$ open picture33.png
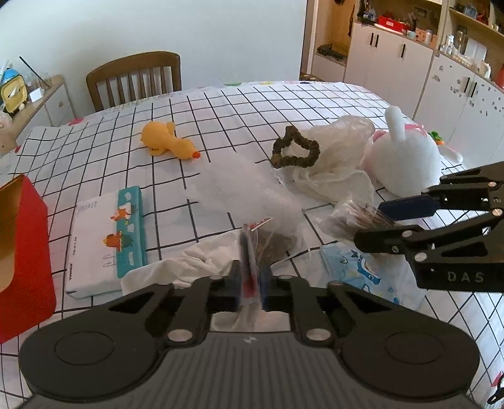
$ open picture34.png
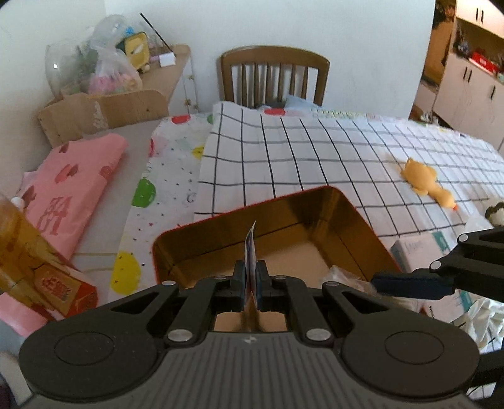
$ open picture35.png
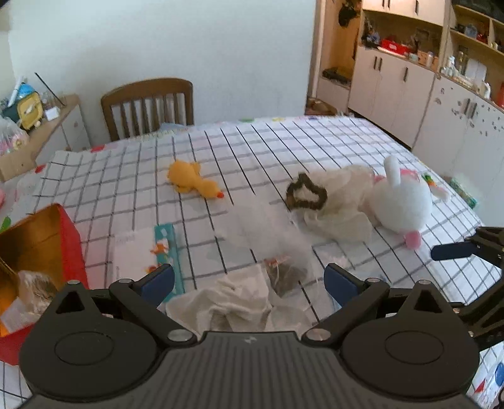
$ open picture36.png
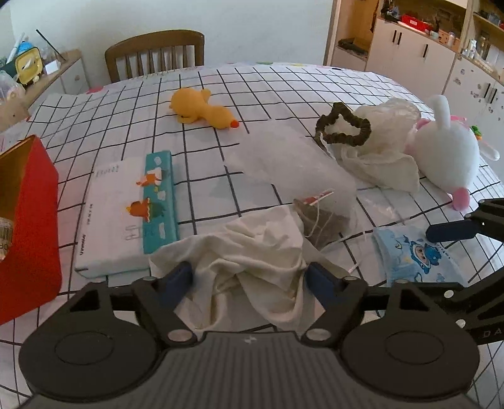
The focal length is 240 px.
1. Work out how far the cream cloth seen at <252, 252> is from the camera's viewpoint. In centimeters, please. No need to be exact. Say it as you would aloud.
fourteen centimetres
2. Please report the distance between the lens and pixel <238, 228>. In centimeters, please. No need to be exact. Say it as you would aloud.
sixteen centimetres
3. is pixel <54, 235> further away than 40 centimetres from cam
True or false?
false
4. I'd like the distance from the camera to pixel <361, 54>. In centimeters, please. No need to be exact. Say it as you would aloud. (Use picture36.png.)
two hundred eight centimetres
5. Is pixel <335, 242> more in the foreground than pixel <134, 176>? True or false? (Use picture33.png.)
true
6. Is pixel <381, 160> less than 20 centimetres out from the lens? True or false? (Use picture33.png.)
false
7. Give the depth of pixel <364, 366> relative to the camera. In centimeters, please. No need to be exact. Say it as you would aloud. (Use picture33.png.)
four centimetres
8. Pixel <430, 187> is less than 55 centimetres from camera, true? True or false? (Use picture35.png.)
true
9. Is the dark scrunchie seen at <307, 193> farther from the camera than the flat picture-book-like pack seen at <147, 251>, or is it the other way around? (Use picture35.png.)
the dark scrunchie
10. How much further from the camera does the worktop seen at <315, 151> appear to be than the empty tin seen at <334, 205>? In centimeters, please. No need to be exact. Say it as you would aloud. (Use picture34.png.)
thirteen centimetres
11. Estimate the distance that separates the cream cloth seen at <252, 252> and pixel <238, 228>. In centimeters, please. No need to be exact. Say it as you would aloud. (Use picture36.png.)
three centimetres
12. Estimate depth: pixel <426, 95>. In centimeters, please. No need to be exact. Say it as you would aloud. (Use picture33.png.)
one hundred forty-two centimetres
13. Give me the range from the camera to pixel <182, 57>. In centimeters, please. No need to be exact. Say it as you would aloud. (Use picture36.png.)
eighty-six centimetres
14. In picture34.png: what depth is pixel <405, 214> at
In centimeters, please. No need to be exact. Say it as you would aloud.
twenty-eight centimetres
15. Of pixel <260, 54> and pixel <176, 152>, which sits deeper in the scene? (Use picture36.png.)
pixel <260, 54>
